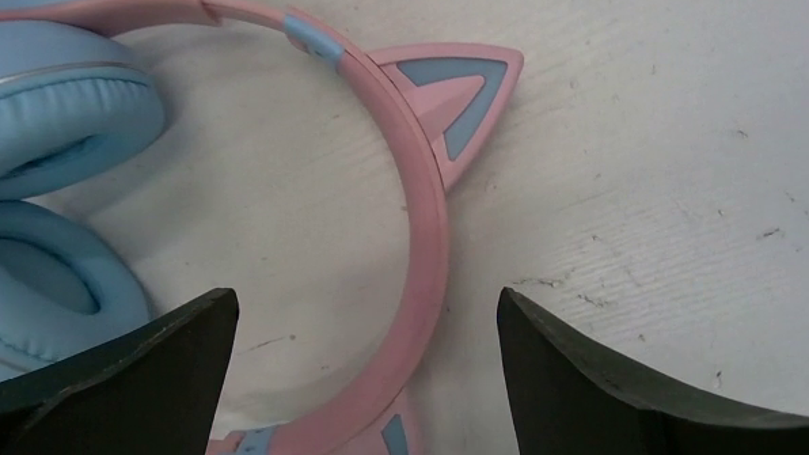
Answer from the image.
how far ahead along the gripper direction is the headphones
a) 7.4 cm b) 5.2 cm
b
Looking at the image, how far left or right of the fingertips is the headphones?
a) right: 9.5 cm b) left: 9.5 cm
b
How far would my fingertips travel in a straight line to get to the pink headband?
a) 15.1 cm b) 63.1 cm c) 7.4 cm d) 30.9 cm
c
